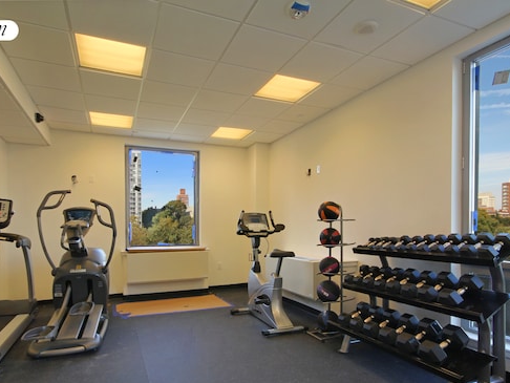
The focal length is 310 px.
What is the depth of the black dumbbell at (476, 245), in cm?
227.9
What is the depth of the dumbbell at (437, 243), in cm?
254.7
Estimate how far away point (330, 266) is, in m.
3.572
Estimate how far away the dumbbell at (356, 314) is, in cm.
303.9
